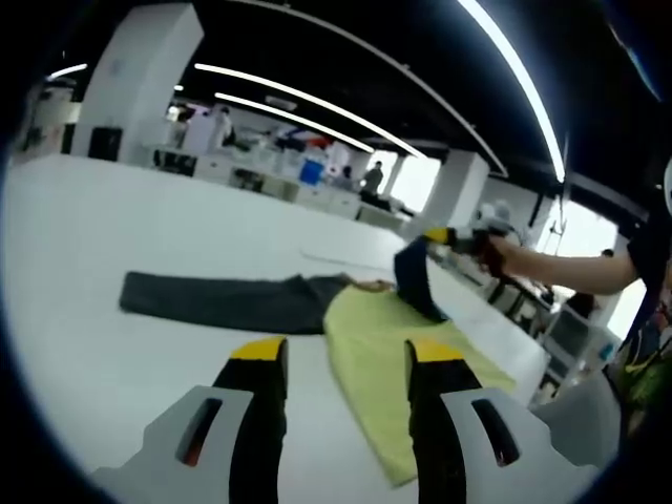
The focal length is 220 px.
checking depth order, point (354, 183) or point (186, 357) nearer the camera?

point (186, 357)

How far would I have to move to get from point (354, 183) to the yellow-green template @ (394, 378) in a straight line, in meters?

4.59 m

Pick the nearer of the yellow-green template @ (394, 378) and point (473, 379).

point (473, 379)

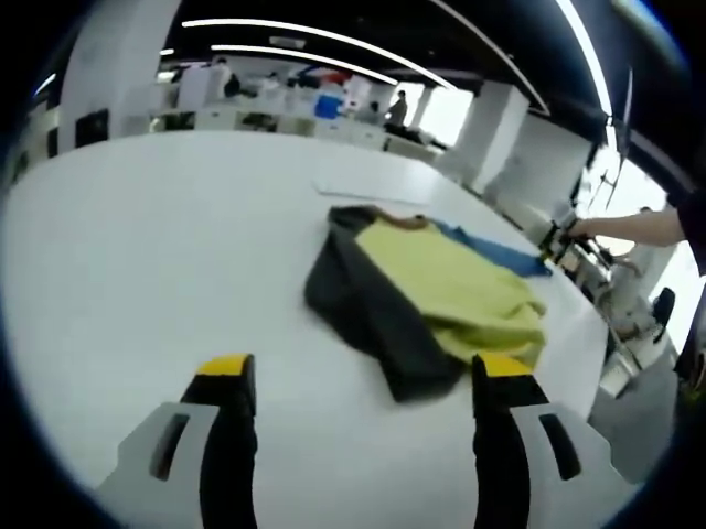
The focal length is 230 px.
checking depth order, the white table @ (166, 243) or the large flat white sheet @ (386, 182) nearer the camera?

the white table

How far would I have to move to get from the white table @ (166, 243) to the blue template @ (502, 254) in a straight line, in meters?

0.62 m

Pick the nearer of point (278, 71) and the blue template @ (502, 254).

the blue template @ (502, 254)

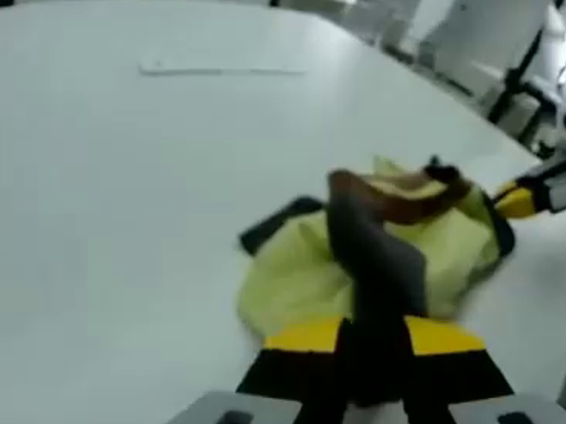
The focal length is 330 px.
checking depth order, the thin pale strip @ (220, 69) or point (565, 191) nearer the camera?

point (565, 191)

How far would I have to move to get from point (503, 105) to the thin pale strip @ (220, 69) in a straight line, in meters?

0.88 m

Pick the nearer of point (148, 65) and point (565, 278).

point (565, 278)

